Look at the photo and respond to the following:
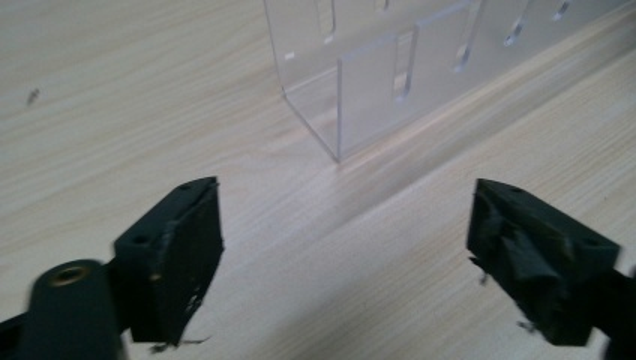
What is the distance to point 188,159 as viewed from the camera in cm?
19.0

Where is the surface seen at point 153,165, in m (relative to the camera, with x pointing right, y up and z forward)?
(-0.096, 0.008, 0.189)

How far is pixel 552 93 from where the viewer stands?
0.661ft

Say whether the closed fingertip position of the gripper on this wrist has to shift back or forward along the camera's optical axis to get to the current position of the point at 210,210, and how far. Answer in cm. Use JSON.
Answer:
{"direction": "back", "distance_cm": 2.6}

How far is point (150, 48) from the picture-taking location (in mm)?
247

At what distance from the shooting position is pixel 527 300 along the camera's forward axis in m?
0.074

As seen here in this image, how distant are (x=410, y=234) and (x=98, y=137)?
196 millimetres

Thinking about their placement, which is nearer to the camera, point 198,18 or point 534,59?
point 534,59

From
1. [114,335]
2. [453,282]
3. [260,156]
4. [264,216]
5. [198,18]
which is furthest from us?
[198,18]

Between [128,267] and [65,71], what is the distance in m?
0.249

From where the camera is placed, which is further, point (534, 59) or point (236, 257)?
point (534, 59)

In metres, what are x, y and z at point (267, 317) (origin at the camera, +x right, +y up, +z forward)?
(-0.022, -0.060, 0.142)

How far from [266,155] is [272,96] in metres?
0.047

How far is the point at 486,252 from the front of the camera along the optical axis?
88mm

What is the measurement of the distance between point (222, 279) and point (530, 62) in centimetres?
23.4

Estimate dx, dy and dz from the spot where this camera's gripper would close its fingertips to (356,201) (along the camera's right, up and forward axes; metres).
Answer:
(0.010, -0.004, 0.056)

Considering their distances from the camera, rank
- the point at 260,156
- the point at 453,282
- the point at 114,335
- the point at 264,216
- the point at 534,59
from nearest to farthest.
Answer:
the point at 114,335
the point at 453,282
the point at 264,216
the point at 260,156
the point at 534,59

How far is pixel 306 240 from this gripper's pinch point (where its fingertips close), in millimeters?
54

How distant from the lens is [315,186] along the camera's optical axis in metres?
0.176

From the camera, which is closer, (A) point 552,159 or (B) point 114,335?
(B) point 114,335

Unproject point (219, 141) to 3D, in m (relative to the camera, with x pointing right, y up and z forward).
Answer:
(-0.059, 0.023, 0.195)

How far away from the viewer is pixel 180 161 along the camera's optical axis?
189 millimetres

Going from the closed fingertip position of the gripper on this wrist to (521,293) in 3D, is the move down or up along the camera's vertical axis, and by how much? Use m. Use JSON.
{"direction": "down", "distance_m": 0.019}

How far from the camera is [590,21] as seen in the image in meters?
0.227

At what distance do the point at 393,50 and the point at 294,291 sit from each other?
0.371ft

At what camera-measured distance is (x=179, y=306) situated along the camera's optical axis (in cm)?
7.2

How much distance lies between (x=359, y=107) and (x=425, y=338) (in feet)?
0.340
